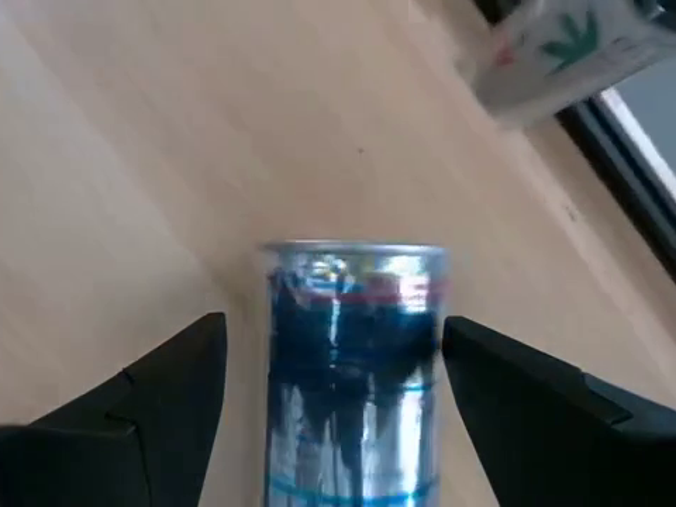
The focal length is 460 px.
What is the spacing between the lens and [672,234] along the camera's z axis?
31.4 centimetres

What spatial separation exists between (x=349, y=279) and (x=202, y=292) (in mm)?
69

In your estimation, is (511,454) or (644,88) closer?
(511,454)

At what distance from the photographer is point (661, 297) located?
0.327 metres

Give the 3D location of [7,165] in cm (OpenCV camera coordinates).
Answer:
(-10.5, -2.8, 13.6)

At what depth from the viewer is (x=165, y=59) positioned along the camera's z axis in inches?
5.64

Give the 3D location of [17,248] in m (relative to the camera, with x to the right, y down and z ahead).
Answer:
(-0.102, -0.002, 0.137)

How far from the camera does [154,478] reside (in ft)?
0.201

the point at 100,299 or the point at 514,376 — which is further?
the point at 100,299

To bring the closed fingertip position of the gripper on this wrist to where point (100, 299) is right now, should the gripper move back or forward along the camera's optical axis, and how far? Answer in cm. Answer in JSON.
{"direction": "forward", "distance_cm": 3.2}

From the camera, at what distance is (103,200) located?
14.1cm

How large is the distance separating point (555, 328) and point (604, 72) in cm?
17.1

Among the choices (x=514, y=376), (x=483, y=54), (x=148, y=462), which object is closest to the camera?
(x=148, y=462)

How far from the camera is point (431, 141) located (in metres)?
0.228

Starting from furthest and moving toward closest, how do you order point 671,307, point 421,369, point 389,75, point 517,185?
point 671,307
point 517,185
point 389,75
point 421,369

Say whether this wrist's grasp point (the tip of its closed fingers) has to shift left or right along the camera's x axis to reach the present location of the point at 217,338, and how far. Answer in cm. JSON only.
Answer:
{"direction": "left", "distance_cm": 2.6}

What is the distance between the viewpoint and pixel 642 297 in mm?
326

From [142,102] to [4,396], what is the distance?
10.5cm

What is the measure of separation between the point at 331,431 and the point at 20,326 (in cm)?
10.9

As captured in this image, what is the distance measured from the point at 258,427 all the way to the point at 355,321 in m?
0.076

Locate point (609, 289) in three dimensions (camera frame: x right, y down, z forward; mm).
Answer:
(181, 24, 320)

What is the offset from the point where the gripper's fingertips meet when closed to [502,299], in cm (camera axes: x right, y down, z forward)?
(9.6, 0.9, 17.5)

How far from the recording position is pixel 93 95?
13.9cm

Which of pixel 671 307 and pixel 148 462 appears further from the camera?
pixel 671 307

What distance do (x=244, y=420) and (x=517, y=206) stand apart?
0.719 ft

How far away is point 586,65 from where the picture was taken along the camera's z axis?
0.624ft

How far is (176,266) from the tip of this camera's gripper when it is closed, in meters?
0.066
